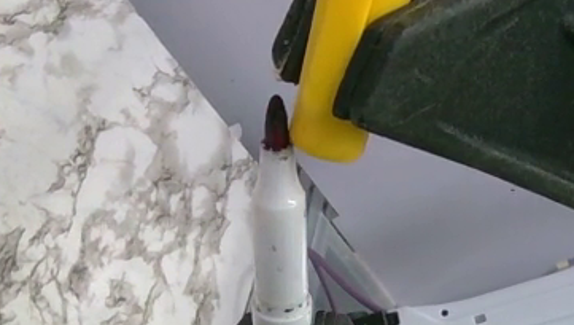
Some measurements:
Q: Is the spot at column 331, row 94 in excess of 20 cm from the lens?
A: No
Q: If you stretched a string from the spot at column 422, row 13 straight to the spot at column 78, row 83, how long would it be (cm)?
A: 52.0 cm
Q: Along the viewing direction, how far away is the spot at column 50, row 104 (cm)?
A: 53.3 cm
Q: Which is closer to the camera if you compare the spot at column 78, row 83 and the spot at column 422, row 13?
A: The spot at column 422, row 13
